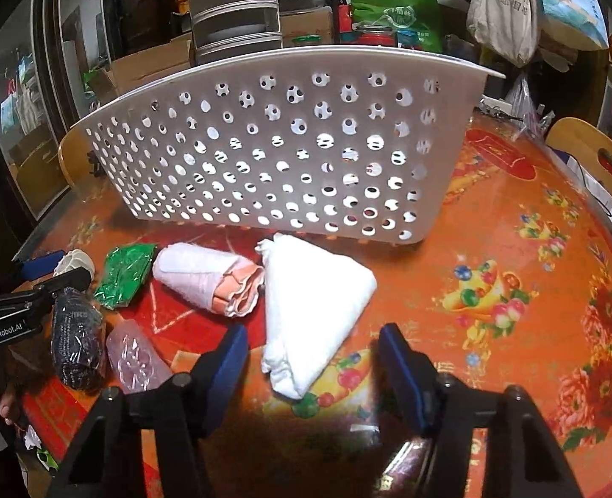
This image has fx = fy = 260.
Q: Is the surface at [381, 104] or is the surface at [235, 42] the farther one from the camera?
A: the surface at [235, 42]
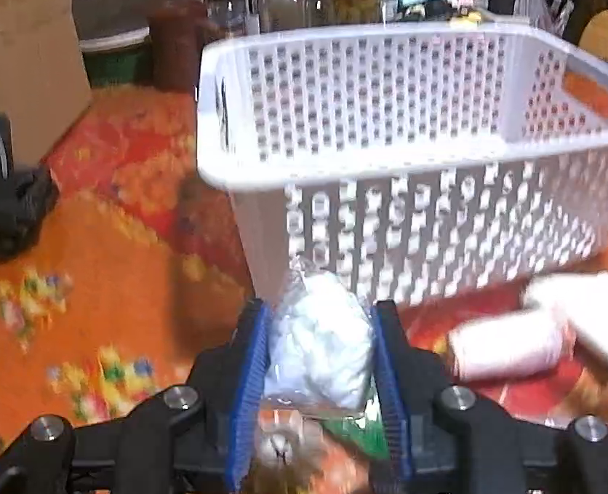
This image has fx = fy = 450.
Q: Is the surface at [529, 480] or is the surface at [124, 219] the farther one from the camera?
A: the surface at [124, 219]
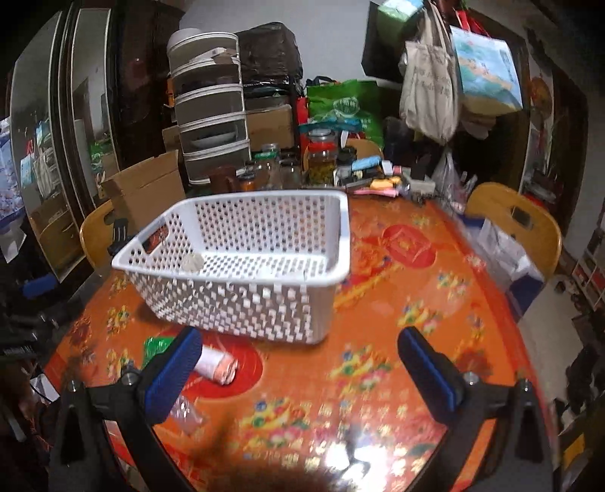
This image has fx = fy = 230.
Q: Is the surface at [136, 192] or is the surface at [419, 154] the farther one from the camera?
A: the surface at [419, 154]
